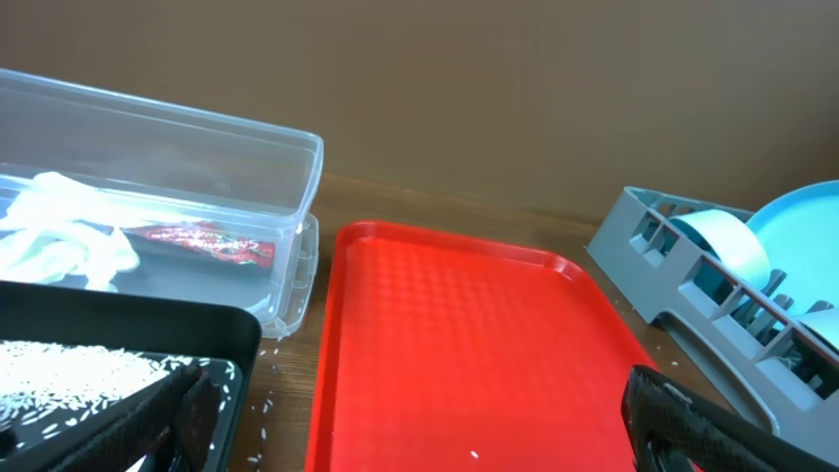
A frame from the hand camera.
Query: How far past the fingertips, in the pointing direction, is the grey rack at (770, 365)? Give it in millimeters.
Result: I'd say 201 mm.
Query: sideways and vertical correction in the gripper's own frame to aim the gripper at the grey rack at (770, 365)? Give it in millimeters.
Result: It's 295 mm right and 180 mm down.
